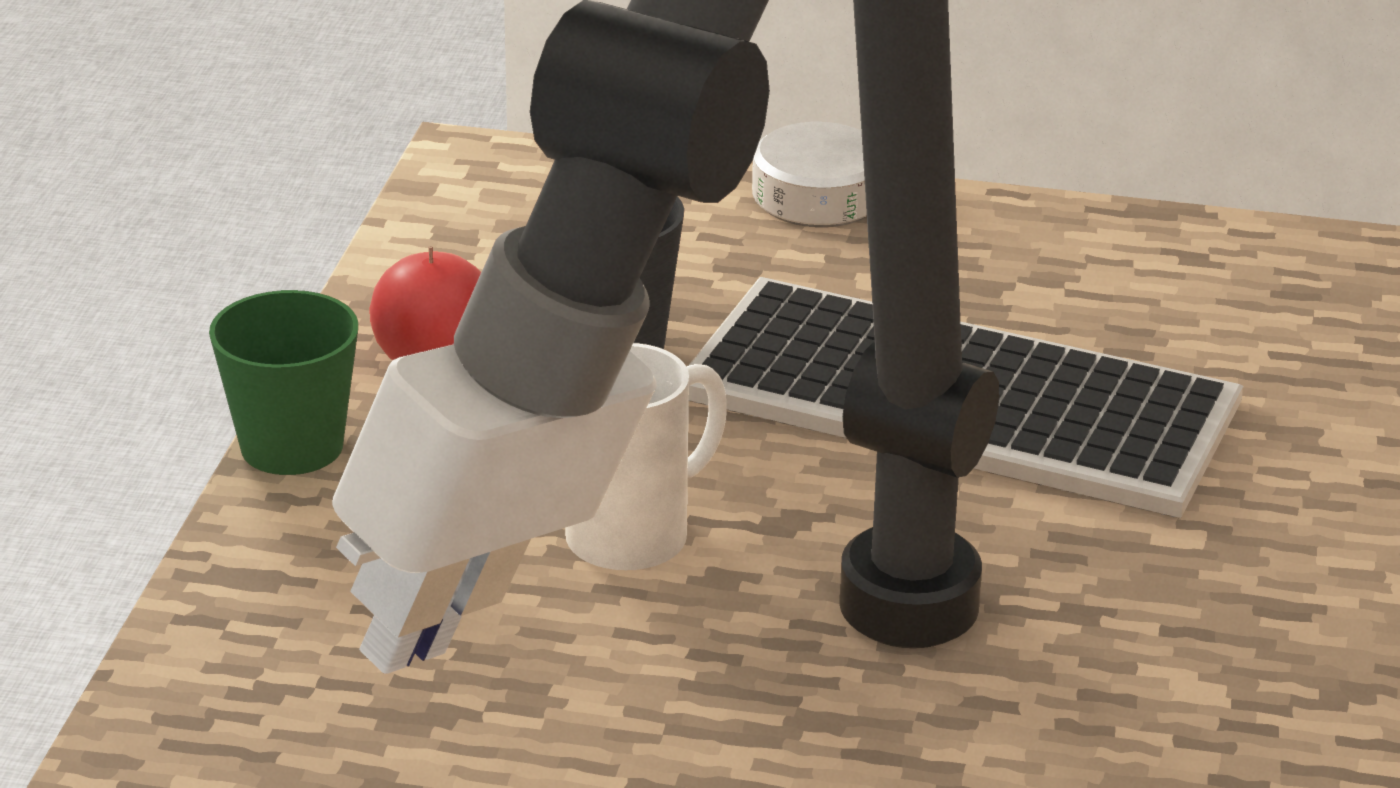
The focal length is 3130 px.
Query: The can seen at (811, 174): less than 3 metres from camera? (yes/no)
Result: yes
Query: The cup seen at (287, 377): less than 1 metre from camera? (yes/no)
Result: no
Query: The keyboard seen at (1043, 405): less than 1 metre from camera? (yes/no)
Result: no
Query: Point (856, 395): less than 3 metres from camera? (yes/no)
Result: yes
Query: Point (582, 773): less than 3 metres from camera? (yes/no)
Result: yes
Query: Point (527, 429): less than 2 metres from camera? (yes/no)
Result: yes
